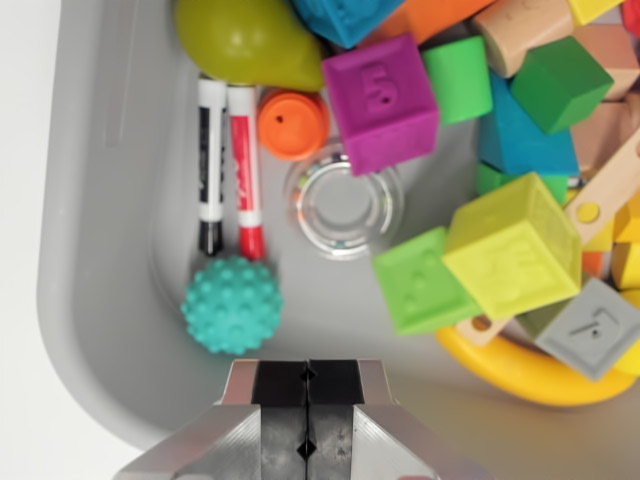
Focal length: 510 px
* **the surface at [369, 155] distance from lens:** 303 mm.
* **the surface at [200, 171] distance from lens:** 347 mm.
* **the surface at [548, 462] distance from lens:** 360 mm.
